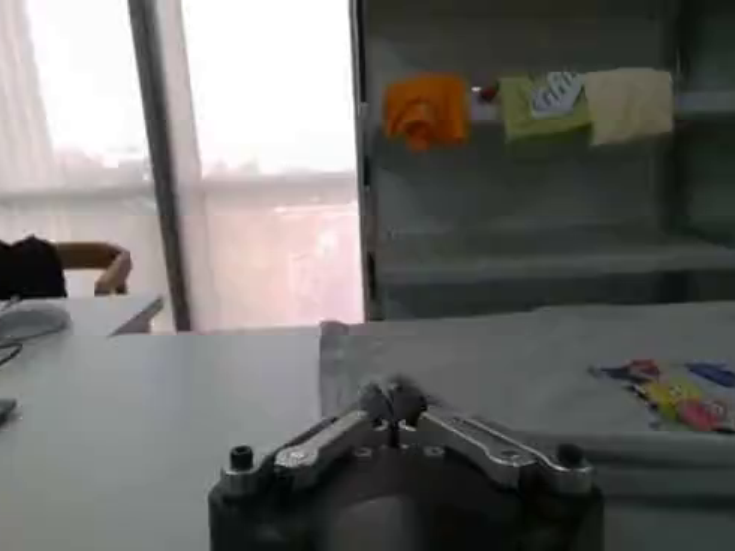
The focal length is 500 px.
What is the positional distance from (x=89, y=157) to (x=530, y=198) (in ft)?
5.00

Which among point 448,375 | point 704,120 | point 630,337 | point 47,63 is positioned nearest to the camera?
point 448,375

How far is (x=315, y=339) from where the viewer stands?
585 millimetres

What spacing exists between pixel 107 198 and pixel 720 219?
6.582ft

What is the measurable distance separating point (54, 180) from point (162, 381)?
1.63 metres

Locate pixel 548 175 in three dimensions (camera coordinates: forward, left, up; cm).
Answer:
(150.7, -54.9, 30.1)

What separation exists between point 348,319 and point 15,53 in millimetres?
1469

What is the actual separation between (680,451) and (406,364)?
0.25 metres

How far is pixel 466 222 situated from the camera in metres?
1.54

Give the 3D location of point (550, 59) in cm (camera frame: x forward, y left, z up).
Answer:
(146.1, -53.7, 63.6)

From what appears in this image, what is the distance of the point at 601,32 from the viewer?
1445mm

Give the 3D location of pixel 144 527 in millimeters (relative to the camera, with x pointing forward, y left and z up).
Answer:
(294, 136, -153)

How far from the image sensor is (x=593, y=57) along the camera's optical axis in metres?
1.46

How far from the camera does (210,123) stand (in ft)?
5.55

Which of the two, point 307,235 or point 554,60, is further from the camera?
point 307,235

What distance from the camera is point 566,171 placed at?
1505mm

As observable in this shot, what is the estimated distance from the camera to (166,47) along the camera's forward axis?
5.397 ft

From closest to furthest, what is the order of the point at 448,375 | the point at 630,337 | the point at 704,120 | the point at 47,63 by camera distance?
the point at 448,375
the point at 630,337
the point at 704,120
the point at 47,63

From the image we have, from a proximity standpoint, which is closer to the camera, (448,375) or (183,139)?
(448,375)

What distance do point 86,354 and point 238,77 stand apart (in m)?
1.32

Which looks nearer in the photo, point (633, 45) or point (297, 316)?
point (633, 45)

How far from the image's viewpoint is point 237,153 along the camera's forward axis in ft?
5.61

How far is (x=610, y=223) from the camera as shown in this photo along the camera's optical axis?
1551 mm
